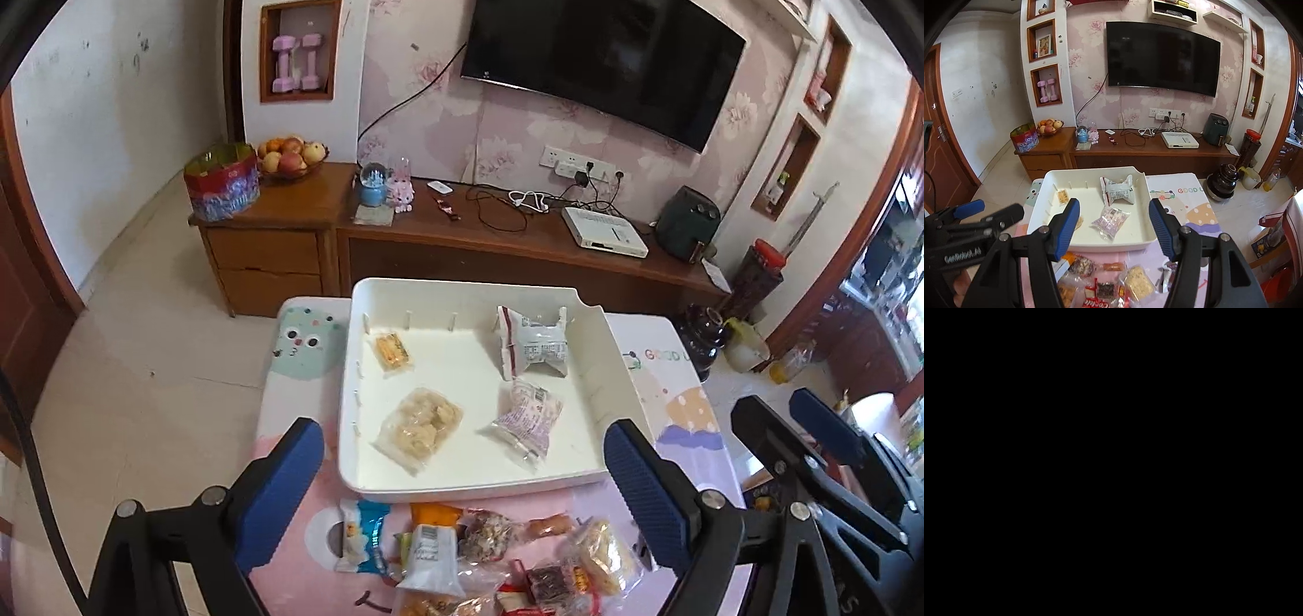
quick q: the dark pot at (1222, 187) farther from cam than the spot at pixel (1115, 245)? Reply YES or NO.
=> YES.
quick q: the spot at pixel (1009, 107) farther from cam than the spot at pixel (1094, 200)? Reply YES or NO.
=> YES.
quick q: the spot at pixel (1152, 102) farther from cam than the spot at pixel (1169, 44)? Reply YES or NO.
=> YES.
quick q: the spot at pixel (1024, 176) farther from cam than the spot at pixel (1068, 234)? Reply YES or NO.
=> YES.
